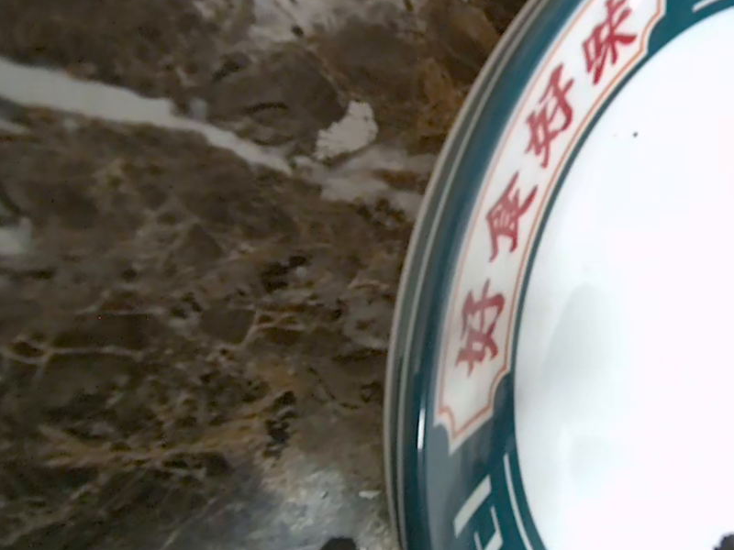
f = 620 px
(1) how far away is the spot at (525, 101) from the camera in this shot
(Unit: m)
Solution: 0.090
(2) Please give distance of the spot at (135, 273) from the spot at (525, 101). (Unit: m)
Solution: 0.067
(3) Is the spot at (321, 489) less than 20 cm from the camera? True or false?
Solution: True.
